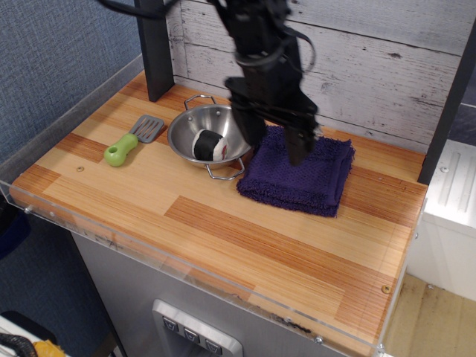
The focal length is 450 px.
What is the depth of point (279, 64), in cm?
36.9
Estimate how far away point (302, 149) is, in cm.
39.8
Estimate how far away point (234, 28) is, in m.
0.34
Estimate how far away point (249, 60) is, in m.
0.35
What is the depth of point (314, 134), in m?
0.38
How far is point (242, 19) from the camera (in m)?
0.33
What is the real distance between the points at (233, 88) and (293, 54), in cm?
6.5
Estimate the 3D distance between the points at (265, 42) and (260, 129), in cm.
12.4
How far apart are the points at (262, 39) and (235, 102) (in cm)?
8.9
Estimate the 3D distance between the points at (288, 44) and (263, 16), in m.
0.04
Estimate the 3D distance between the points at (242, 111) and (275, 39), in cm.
8.4
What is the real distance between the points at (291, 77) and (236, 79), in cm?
5.8
